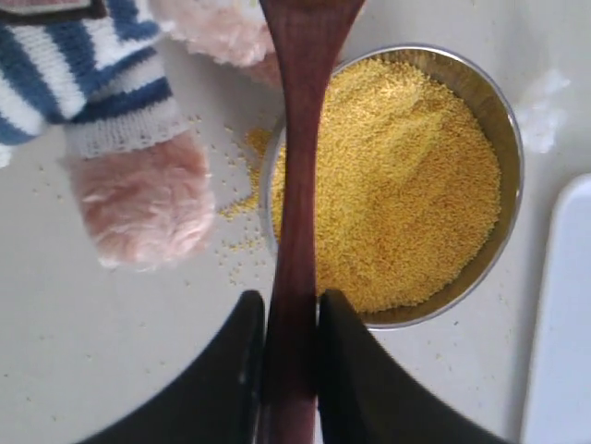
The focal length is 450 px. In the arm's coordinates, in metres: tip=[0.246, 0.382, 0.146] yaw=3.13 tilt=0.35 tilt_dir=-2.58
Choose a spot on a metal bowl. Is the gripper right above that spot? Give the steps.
Metal bowl: pixel (471, 83)
Going straight down, the gripper lands at: (291, 323)
Offset right in the picture ~ 0.123 m
Offset up in the picture ~ 0.073 m
Picture right, in the arm's axes = (cos(yaw), sin(yaw)) = (cos(3.13), sin(3.13)) = (-1.000, 0.012)
Picture up, in the arm's axes = (-sin(yaw), cos(yaw)) = (-0.012, -1.000)
Move = offset right * picture right + offset up * picture up = 0.123 * (-1.000, 0.012) + 0.073 * (-0.012, -1.000) = (-0.124, -0.072) m
New position = tip + move = (0.246, 0.382) + (-0.124, -0.072) = (0.122, 0.310) m
Distance to move = sqrt((-0.124)**2 + (-0.072)**2) = 0.143 m
Lined up (within 0.02 m)? 0.143 >= 0.02, so no
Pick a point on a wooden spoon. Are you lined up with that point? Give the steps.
Wooden spoon: pixel (308, 28)
Going straight down, the gripper lands at: (291, 323)
Offset right in the picture ~ 0.002 m
Offset up in the picture ~ 0.074 m
Picture right, in the arm's axes = (cos(yaw), sin(yaw)) = (cos(3.13), sin(3.13)) = (-1.000, 0.012)
Picture up, in the arm's axes = (-sin(yaw), cos(yaw)) = (-0.012, -1.000)
Move = offset right * picture right + offset up * picture up = 0.002 * (-1.000, 0.012) + 0.074 * (-0.012, -1.000) = (-0.003, -0.074) m
New position = tip + move = (0.246, 0.382) + (-0.003, -0.074) = (0.243, 0.308) m
Distance to move = sqrt((-0.003)**2 + (-0.074)**2) = 0.074 m
Lined up (within 0.02 m)? 0.074 >= 0.02, so no
